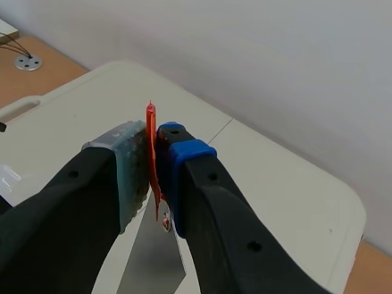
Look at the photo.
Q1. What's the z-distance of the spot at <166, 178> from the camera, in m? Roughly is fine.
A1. It's about 0.11 m away.

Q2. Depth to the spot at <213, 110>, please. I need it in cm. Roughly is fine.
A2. It's roughly 66 cm from the lens.

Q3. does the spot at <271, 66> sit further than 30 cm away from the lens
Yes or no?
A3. Yes

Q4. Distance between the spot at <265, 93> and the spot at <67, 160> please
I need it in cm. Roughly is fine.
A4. Approximately 43 cm.

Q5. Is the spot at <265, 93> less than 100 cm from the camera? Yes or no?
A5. Yes

